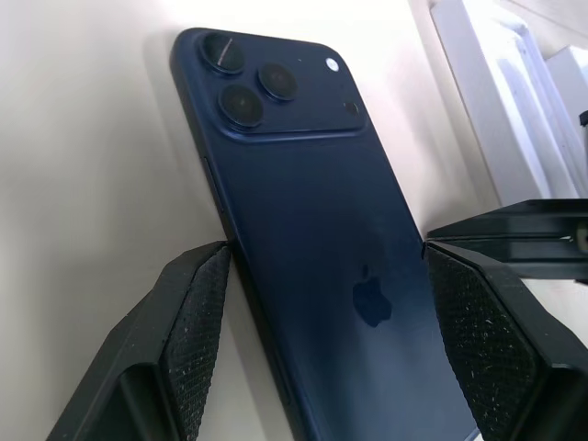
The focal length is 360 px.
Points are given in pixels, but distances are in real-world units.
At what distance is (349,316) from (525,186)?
0.519ft

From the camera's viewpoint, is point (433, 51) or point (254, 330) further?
point (433, 51)

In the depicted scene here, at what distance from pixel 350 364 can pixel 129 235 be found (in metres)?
0.07

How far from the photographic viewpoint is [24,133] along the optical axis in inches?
3.54

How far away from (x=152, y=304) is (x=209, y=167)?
0.154ft

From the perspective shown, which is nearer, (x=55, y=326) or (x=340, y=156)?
(x=55, y=326)

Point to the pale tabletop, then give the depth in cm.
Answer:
(84, 165), 9.5 cm

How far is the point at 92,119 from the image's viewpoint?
0.327 ft

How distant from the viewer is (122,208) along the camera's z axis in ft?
0.32

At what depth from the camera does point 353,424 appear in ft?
0.32

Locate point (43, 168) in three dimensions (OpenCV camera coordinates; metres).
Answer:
(-0.063, -0.013, 0.090)

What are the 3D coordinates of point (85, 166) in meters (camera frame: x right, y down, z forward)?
(-0.055, -0.015, 0.095)

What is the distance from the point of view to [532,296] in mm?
69

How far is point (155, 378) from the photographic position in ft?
0.19

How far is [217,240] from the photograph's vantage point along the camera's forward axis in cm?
10.6

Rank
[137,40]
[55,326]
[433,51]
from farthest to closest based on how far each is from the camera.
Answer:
[433,51] > [137,40] > [55,326]

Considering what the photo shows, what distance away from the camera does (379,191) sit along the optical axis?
136 mm

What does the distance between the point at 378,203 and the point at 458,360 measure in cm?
6.5
